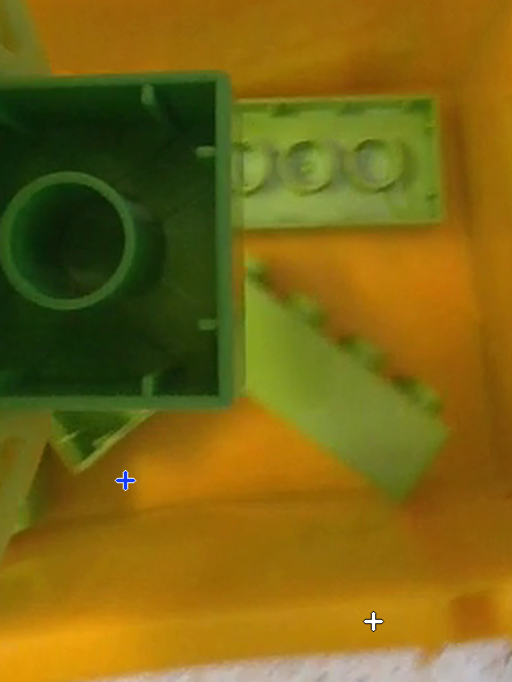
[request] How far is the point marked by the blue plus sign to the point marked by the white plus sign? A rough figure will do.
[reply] 9 centimetres
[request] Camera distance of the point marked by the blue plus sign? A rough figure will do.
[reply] 20 centimetres
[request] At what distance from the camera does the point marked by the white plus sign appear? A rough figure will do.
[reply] 13 centimetres
